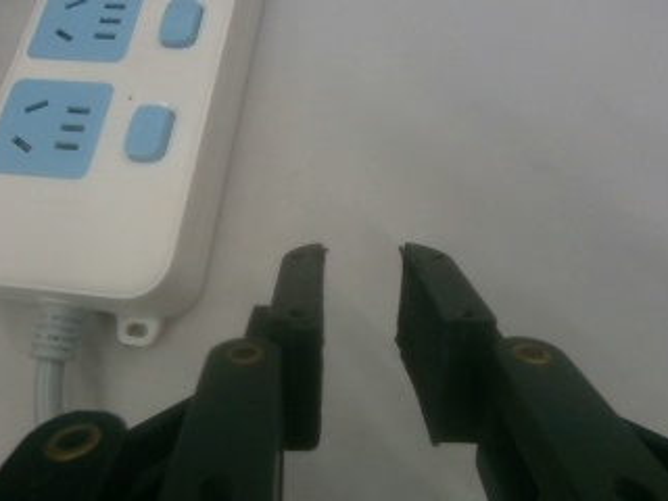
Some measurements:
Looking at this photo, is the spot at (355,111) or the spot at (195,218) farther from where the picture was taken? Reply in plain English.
Comparing the spot at (195,218) and the spot at (355,111), the more distant object is the spot at (355,111).
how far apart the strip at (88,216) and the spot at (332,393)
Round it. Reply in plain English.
Between the strip at (88,216) and the spot at (332,393), the distance is 9 cm.
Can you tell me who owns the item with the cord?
I can't tell from the photo.
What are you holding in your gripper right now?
Nothing, it's empty.
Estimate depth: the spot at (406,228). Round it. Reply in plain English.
The spot at (406,228) sits 15 cm from the camera.
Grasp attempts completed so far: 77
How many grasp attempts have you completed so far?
I have completed 77 grasp attempts so far.
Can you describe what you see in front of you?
My open dark gripper fingers are reaching over a plain, pale surface. To the left there is a white object with light blue panels and buttons, and a grey cord comes out of its near end.
